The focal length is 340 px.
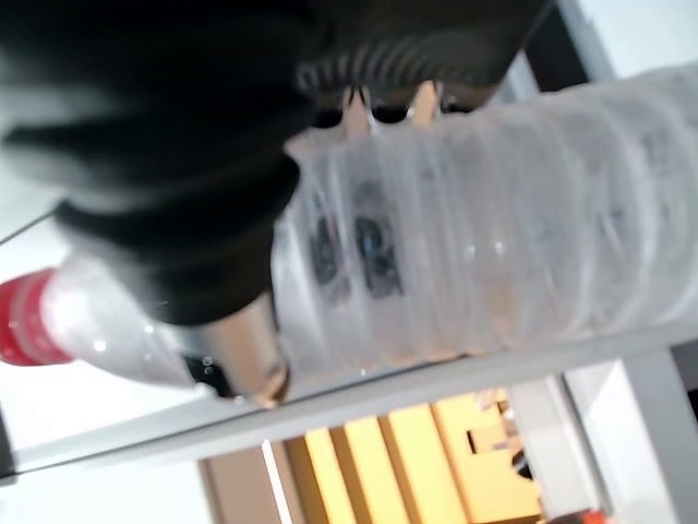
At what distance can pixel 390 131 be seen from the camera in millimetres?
105

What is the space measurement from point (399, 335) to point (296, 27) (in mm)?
73

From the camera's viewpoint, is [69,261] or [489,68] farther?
[69,261]

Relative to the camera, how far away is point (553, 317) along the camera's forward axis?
9.4 centimetres

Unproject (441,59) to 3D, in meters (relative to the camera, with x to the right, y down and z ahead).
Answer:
(0.022, -0.044, 0.069)

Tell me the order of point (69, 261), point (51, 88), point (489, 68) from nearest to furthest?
point (51, 88), point (489, 68), point (69, 261)

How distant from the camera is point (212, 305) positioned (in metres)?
0.068

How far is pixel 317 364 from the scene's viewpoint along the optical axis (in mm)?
101

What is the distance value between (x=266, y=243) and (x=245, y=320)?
1.9 centimetres

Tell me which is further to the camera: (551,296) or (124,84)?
(551,296)

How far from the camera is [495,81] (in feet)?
0.271

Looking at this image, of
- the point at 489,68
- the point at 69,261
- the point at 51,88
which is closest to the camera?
the point at 51,88

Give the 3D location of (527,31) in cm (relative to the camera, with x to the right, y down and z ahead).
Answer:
(3.8, -4.8, 6.7)

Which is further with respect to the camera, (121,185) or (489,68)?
(489,68)

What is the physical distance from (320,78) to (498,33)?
34 mm

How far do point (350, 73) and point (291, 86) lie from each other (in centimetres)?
2.2

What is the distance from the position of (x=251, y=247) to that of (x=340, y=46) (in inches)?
1.51

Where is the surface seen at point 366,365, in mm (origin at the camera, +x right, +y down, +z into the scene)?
(10, 25, 101)

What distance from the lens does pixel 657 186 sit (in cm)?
8.6

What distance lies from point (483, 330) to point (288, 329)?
0.054 m

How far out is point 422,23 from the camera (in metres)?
0.058

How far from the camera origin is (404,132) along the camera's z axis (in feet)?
0.324

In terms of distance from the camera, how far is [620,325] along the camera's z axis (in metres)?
0.098
